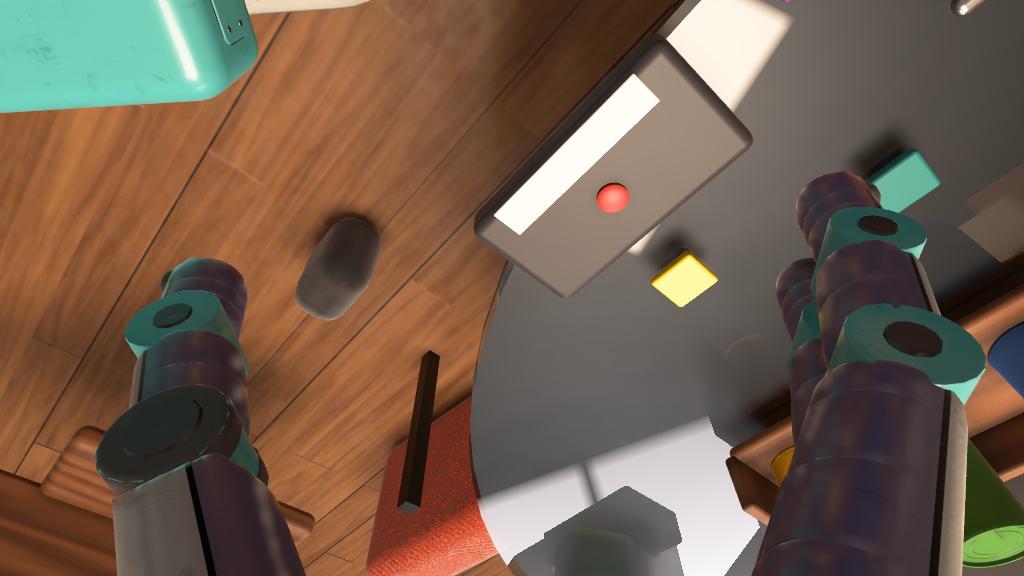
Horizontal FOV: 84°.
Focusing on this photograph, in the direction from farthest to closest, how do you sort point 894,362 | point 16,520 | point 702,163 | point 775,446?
point 16,520 > point 775,446 > point 702,163 > point 894,362

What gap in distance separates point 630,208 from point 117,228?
1.362m

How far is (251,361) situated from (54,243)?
1.737 ft

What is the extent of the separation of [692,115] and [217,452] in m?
0.346

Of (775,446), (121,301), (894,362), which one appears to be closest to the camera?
(894,362)

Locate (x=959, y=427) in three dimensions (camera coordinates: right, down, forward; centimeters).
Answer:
(4.7, 1.5, 6.0)

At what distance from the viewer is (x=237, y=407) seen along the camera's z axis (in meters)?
0.087

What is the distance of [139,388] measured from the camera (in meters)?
0.086

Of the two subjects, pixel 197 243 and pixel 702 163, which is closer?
pixel 702 163

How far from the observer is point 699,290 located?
470 mm

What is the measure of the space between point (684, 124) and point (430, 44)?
0.846 meters

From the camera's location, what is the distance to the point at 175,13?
27.9 centimetres

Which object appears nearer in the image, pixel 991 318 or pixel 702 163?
pixel 702 163

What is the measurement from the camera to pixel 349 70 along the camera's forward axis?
110.8 centimetres

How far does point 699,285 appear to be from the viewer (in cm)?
46.7

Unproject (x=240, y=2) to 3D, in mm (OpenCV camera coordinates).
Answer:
(-156, -165, 327)

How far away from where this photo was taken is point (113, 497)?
1.092 metres

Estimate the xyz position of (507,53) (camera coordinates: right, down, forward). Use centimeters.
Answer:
(-0.9, -45.0, 109.1)

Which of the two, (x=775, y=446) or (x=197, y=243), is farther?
(x=197, y=243)

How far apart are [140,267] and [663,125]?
1.436 metres

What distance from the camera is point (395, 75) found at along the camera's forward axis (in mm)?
1114

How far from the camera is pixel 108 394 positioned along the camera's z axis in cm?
165.9

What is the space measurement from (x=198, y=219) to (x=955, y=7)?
4.532ft
